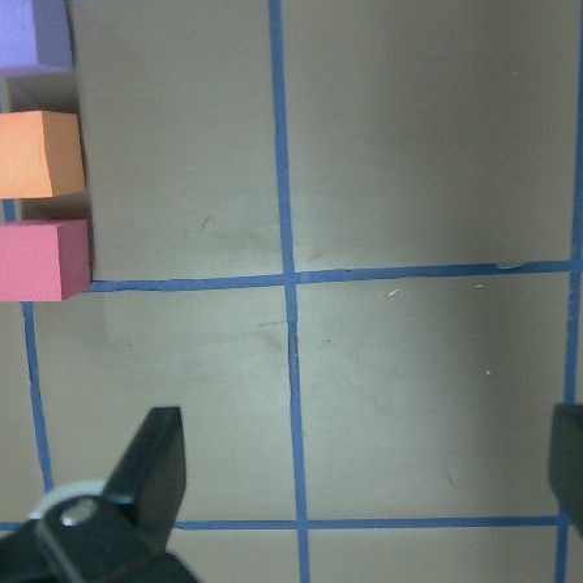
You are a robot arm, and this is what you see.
How far off is the purple block at (12, 21) from the hand's fingertips? 0.417 m
Looking at the image, is the orange block at (26, 153) situated on the gripper's left or right? left
How far must you still advance to be level with the orange block at (26, 153)? 0.309 m
Need the vertical delta between the gripper's pointing axis and the orange block at (26, 153) in end-effector coordinates. up: 0.061 m
